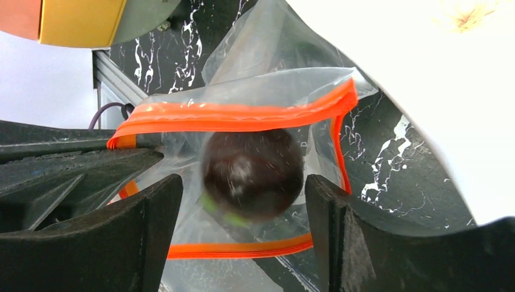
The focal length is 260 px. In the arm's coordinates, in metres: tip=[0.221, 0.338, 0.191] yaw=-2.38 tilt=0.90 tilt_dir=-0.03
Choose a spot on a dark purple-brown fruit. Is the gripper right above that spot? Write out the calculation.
Dark purple-brown fruit: at (252, 176)
Spot straight below the gripper: (243, 179)
Gap right in the image ≈ 0.013 m
Gap up in the image ≈ 0.007 m
Image right, in the arm's axes = (cos(yaw), sin(yaw)) = (cos(-2.38), sin(-2.38)) = (-0.724, -0.690)
Image up, in the arm's axes = (-sin(yaw), cos(yaw)) = (0.690, -0.724)
Move = gap right × image right + gap up × image up = 0.013 × (-0.724, -0.690) + 0.007 × (0.690, -0.724) = (-0.005, -0.014) m
Goal = tip + move = (0.221, 0.338) + (-0.005, -0.014) = (0.216, 0.324) m
Distance to move = √((-0.005)² + (-0.014)²) = 0.015 m
Lined up (within 0.02 m)? 0.015 < 0.02, so yes
